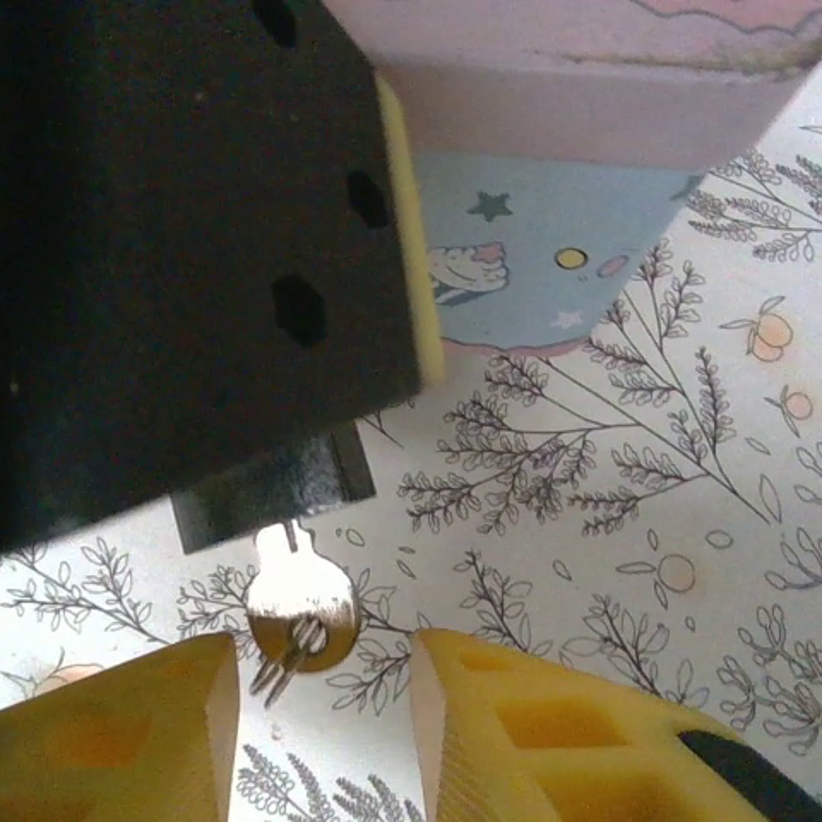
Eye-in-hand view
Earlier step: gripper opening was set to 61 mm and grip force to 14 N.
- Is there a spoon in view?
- No, there isn't.
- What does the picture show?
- Yellow gripper fingers near a key in a dark metallic block, with a large black object and a pink and pale blue cartoon-print container on a plant-patterned surface.
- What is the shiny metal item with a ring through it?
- A key
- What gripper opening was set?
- 61 mm
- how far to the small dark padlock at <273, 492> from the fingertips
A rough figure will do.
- 1 in
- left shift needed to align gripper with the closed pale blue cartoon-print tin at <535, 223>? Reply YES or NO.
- NO
